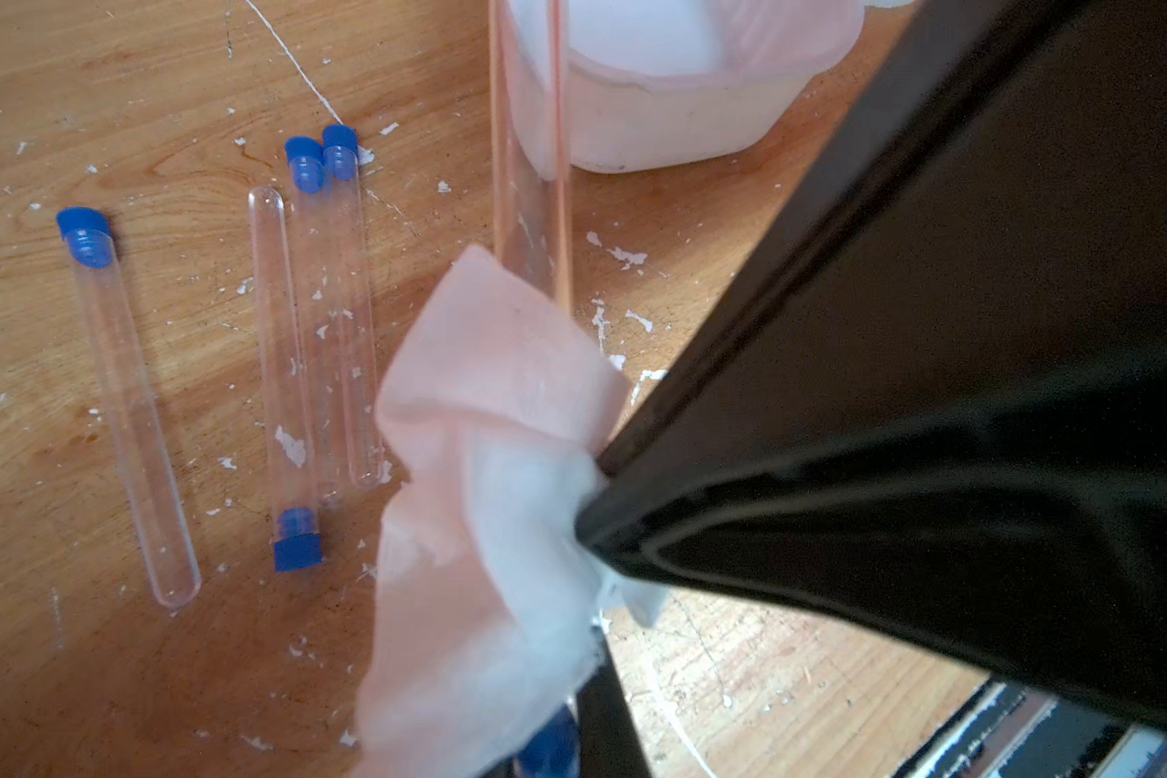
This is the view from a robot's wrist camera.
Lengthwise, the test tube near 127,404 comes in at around 16 centimetres.
